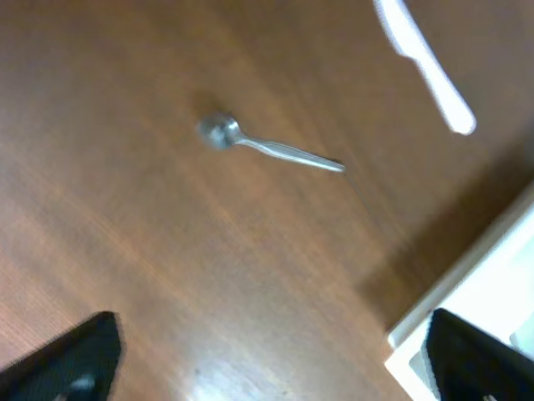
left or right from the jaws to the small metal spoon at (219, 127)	Left
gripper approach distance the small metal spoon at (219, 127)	21.8 centimetres
